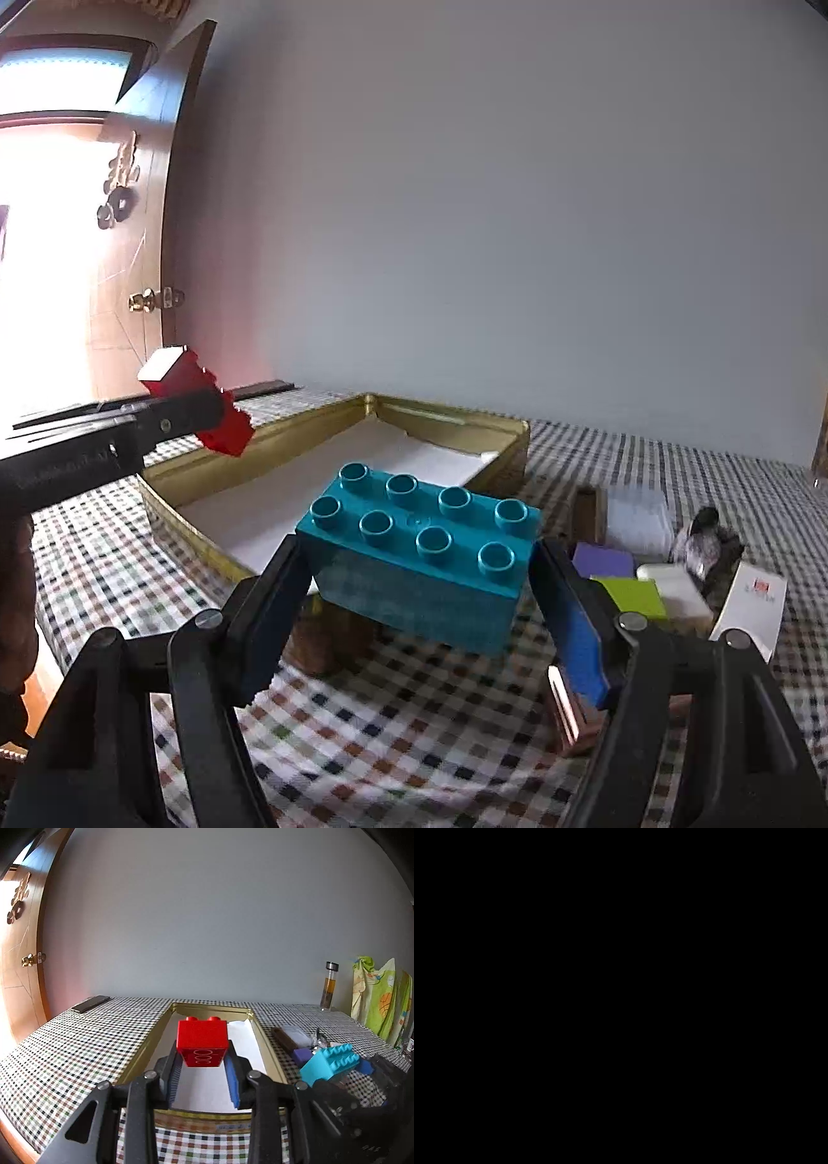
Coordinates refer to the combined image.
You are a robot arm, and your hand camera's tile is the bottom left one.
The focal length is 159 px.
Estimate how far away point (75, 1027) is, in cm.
31.1
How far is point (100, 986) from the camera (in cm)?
57.4
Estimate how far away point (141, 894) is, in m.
0.460
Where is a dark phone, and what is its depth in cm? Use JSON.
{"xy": [90, 1004], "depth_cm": 45.2}
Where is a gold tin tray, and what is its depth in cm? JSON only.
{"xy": [269, 1055], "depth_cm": 22.1}
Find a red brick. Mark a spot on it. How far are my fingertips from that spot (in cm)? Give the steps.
Where the fingertips would meet: pixel (202, 1045), depth ≈ 13.1 cm
Red brick: pixel (202, 1041), depth ≈ 9.2 cm
Ahead = object depth − fingertip depth = 9.2 − 13.1 = -3.9 cm
Right of the fingertips ≈ 0.0 cm
Down from the fingertips ≈ -1.3 cm
Straight-line distance = √(ahead² + right² + down²) = √((-3.9)² + 0.0² + (-1.3)²) = 4.1 cm
